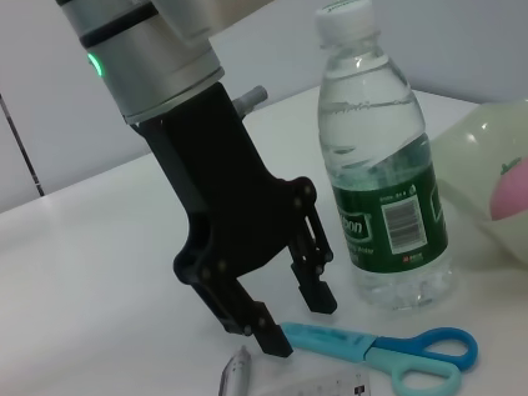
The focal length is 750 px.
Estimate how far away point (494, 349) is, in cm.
39.4
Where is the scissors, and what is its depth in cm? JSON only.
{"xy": [390, 355], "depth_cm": 40.4}
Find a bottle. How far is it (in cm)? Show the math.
Position in the image: (373, 139)
Edge pixels: (343, 1), (411, 307)
Span in pixels = √((411 - 343)² + (307 - 1)²) = 313 px
Real span ≈ 17.9 cm
Depth = focal length × real span / span in pixels = 750 × 17.9 / 313 = 42.9 cm
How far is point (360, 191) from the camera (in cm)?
40.8
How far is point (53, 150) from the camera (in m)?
0.828
